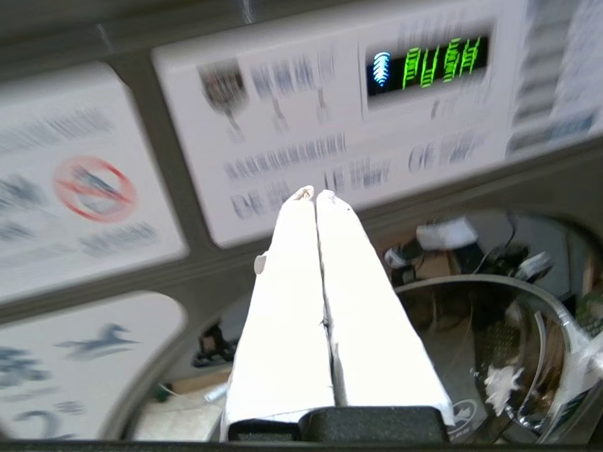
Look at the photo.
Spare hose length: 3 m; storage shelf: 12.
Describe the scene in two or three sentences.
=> A gripper with two long white fingers points at a tilted, dark grey panel with white labels and a small display lit in green and blue. On the left are a horse picture and a red prohibition symbol. At the lower right, a round, shiny metal opening or container can be seen, with assorted clutter behind the panel.
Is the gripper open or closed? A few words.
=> It's closed.
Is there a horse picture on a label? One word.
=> Yes
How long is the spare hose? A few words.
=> 3 m.
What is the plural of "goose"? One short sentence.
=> The plural of "goose" is "geese".
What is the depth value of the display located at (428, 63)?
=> 9.0 inches.
